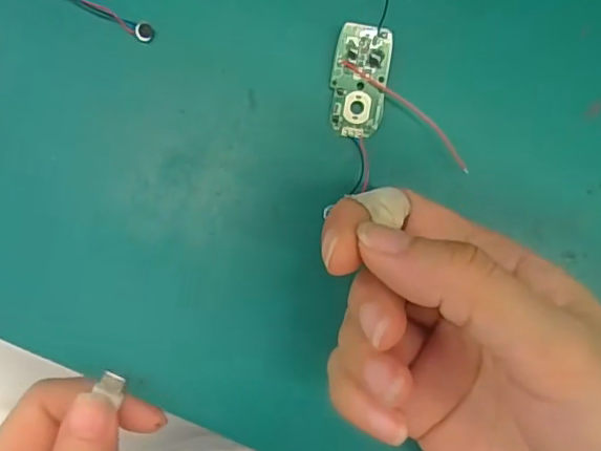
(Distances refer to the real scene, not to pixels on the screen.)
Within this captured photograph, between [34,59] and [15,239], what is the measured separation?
6.4 centimetres

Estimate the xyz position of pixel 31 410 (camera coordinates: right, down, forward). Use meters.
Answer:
(-0.093, 0.064, 0.206)

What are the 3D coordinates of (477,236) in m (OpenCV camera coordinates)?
(0.053, 0.003, 0.178)

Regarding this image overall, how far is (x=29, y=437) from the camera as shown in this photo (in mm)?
200

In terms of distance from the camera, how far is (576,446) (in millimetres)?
146

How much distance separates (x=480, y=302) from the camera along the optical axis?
0.148 metres

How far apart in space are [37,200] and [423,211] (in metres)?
0.136

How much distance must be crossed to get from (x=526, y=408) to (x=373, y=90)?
0.378 feet

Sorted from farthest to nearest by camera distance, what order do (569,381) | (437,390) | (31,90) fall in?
1. (31,90)
2. (437,390)
3. (569,381)

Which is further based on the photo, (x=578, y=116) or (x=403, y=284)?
(x=578, y=116)

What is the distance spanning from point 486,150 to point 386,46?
0.550 feet

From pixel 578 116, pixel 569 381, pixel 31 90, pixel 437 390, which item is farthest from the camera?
pixel 578 116

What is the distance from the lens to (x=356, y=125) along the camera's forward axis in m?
0.212

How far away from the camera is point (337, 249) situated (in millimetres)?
160

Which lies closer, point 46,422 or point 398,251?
point 398,251

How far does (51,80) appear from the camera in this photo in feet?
0.691

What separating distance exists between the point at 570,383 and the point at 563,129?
0.737ft

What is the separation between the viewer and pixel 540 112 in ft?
1.108

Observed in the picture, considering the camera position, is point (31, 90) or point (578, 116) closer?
point (31, 90)

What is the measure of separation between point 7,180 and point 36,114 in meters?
0.026

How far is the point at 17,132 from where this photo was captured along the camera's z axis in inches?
8.36

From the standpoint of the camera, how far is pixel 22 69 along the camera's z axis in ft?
0.687

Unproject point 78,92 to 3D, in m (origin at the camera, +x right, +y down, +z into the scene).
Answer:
(-0.079, -0.047, 0.212)
